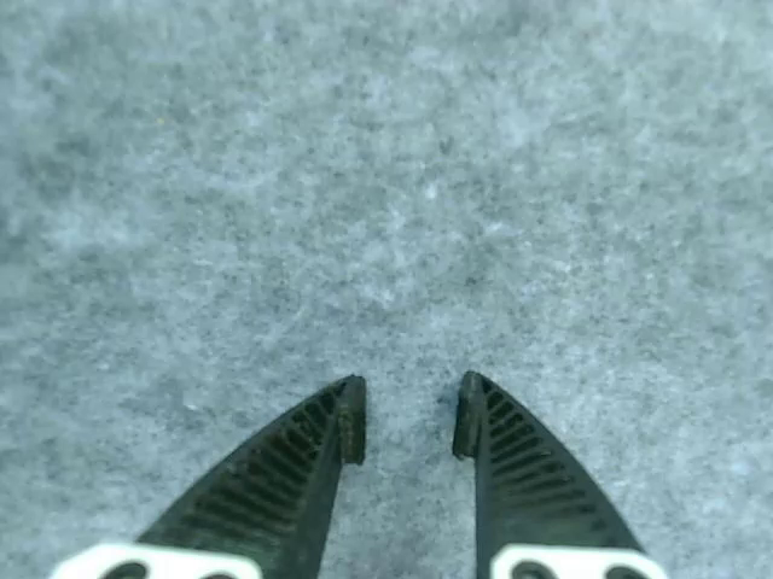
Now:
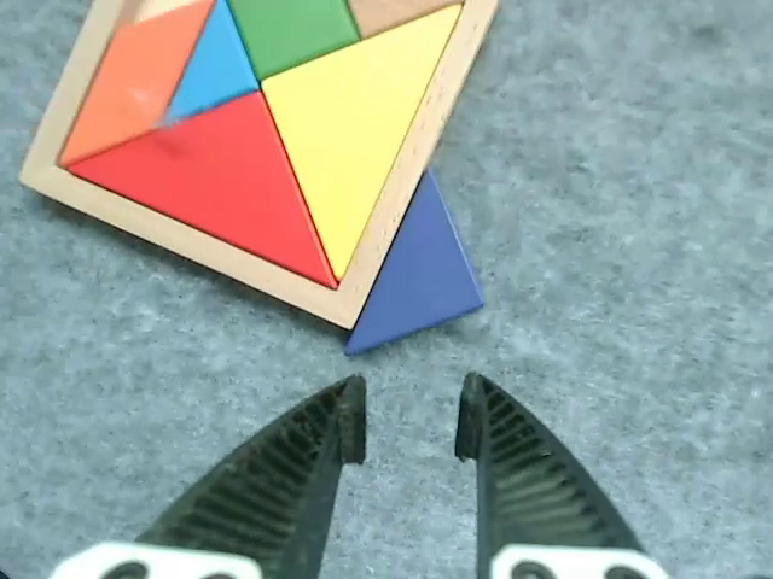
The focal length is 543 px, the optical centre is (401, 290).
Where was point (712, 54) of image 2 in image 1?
out of view
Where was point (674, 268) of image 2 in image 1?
[259, 40]
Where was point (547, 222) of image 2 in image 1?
[38, 29]
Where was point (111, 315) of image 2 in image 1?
out of view
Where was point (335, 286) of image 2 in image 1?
out of view
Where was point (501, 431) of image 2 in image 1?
on the gripper
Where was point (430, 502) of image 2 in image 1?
[36, 516]
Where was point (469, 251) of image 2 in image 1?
out of view
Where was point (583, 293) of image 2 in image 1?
[137, 124]
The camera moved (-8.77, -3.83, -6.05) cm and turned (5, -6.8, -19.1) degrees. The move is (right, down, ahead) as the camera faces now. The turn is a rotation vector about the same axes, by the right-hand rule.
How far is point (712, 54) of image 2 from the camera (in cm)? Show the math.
Match in image 1: out of view, so can't triangulate
Depth by eye ≈ 17.7 cm
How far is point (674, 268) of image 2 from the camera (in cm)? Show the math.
Match in image 1: (259, 40)
Lens distortion: small
With the camera's turn undone = (259, 40) rotated by (-5, 6.8, 19.1) degrees = (406, 77)
Disparity in x = 406 − 674 = -268 px
Pixels from centre = 406 − 401 = 5 px
Depth = (focal length × move right − pixels from centre × move ahead) / disparity = (543 × (-8.77) − 5 × (-6.05)) / (-268) = (-4762.11 − (-30.25)) / (-268) = -4731.86 / (-268) = 17.7 cm
